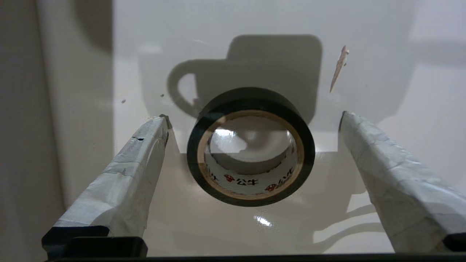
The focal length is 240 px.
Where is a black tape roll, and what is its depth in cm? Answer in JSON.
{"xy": [246, 101], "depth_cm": 11.7}
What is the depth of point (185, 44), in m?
0.113
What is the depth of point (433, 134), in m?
0.134
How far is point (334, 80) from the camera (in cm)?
12.2
